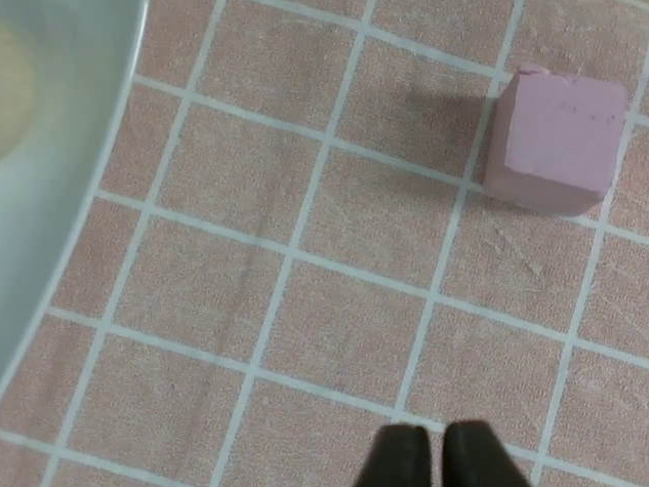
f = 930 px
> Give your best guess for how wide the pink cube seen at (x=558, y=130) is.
Roughly 3.8 cm.
